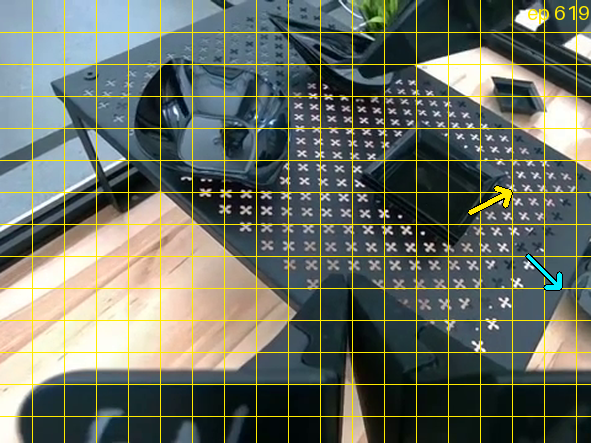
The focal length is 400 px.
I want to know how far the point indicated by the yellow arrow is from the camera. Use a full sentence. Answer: In this image, the depth of the point indicated by the yellow arrow is roughly 9.8 inches.
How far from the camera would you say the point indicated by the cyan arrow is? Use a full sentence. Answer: Looking through the camera, the point indicated by the cyan arrow is about 8.4 inches away.
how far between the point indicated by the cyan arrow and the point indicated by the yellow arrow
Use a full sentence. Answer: The distance separating the point indicated by the cyan arrow and the point indicated by the yellow arrow is roughly 2.6 inches.
